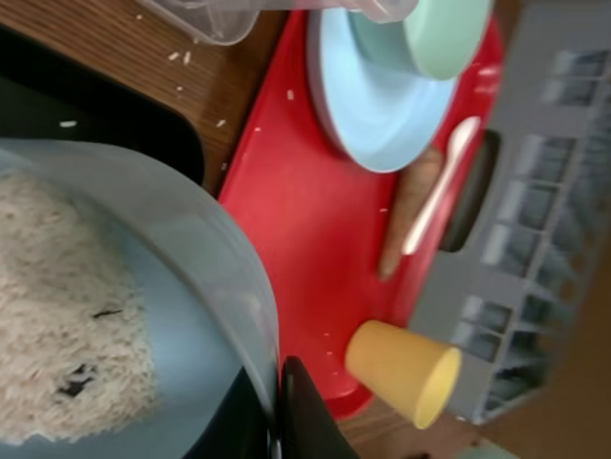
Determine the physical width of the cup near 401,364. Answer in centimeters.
Approximately 6.4 cm.
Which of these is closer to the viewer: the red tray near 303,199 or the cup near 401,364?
Pretty sure it's the red tray.
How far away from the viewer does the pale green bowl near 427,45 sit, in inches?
It's roughly 11.6 in from the lens.
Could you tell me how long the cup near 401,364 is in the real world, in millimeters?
It's 99 mm long.
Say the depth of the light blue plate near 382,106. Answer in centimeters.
Roughly 31.3 cm from the viewpoint.
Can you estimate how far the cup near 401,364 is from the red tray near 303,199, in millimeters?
approx 173 mm
